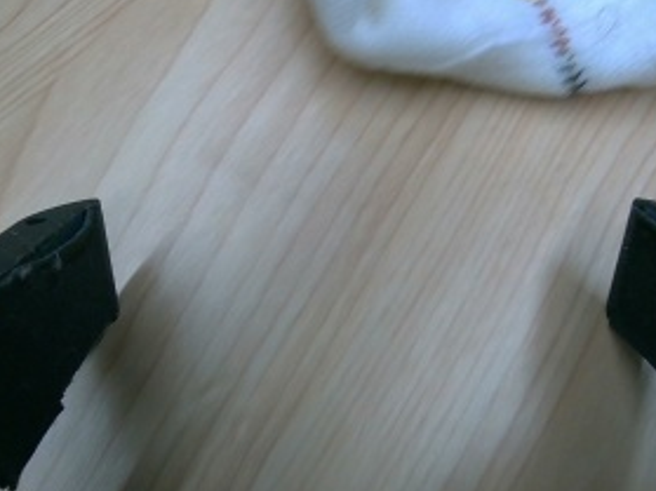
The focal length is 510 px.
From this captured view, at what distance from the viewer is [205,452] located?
0.086 m

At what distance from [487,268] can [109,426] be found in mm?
74

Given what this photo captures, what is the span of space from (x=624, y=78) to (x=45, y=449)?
13.4 centimetres

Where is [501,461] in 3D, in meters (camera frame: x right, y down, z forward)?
(0.029, 0.036, 0.086)

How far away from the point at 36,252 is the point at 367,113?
72 millimetres

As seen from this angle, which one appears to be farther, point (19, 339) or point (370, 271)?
point (370, 271)

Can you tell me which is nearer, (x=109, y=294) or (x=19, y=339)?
(x=19, y=339)

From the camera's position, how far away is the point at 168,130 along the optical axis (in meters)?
0.109

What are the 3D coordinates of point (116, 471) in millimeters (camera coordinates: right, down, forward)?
(-35, 38, 85)

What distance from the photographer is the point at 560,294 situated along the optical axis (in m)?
0.097

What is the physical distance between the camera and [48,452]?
8.6 centimetres

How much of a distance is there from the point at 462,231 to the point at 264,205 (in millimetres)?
40

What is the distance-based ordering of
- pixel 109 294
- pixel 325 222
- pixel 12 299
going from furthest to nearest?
pixel 325 222, pixel 109 294, pixel 12 299

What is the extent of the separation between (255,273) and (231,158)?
26 mm

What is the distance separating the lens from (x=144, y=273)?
0.098m

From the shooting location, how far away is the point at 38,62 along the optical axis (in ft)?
0.380

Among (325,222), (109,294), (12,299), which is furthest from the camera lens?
(325,222)

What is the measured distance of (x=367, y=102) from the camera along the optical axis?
113 millimetres

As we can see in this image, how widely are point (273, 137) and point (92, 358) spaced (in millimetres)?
56

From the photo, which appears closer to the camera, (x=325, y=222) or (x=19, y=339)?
(x=19, y=339)

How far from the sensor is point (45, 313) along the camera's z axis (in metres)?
0.066

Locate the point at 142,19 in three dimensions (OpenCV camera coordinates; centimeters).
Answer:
(-4.5, -5.4, 12.1)

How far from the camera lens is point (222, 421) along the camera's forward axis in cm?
8.8
